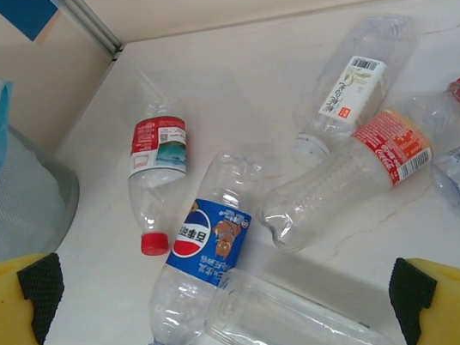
> Give me the fingertip distance to the white label at (352, 87). Report lengths in m.
0.308 m
